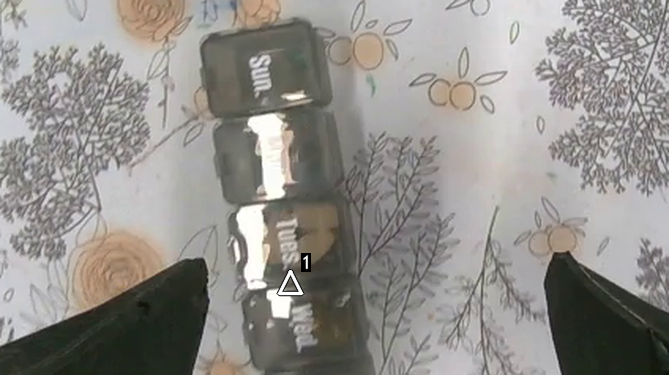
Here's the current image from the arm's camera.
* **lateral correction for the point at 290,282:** left
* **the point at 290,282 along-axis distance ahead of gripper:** 2.7 cm
